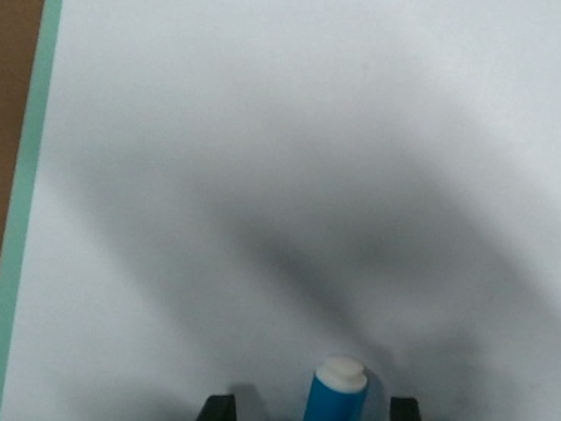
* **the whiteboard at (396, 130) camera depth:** 0.160 m.
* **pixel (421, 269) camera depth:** 0.164 m.
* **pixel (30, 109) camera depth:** 0.178 m.
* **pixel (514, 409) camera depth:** 0.164 m.
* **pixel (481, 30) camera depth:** 0.153 m.
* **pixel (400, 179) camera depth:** 0.162 m.
